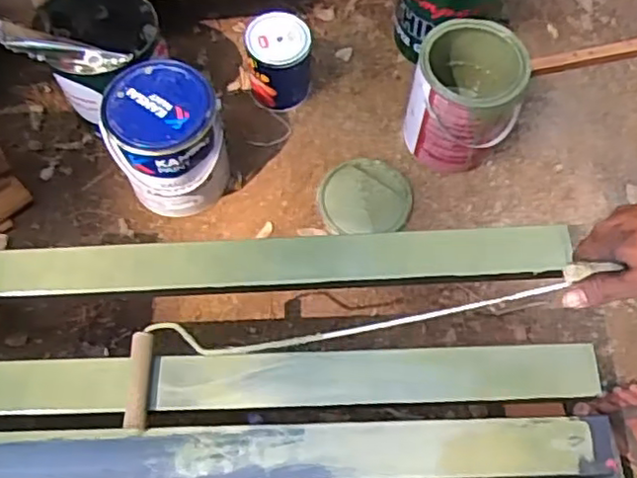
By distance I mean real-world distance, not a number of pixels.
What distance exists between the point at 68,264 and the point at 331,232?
442mm

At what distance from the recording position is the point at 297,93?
3.863 feet

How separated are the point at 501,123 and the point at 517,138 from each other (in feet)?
0.452

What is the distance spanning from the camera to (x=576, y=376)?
0.696m

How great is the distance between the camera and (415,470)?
0.663 metres

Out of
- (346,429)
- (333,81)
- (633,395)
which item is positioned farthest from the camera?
(333,81)

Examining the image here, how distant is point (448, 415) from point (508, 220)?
49.3 centimetres

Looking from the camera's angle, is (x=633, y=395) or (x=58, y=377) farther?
(x=633, y=395)

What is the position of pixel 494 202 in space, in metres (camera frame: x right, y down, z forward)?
(0.293, -0.060, 1.103)

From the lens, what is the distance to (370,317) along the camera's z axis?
3.350 ft

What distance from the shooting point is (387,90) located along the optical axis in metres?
1.190

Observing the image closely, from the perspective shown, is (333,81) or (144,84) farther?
(333,81)

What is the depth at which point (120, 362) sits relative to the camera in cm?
72.1

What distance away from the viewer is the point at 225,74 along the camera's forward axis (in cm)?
121.7

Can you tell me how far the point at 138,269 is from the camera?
29.99 inches

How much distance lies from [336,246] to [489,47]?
1.666 ft

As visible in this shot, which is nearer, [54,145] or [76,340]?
[76,340]

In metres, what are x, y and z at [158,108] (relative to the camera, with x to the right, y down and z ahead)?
(-0.232, -0.190, 0.960)

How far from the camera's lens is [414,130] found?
1.108m

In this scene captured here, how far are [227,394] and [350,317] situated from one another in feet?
1.171

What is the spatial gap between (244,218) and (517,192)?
0.460 metres

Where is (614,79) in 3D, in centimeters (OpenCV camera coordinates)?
(54.3, -29.2, 121.2)

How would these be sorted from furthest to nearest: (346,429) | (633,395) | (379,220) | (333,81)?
(333,81) > (379,220) > (633,395) > (346,429)
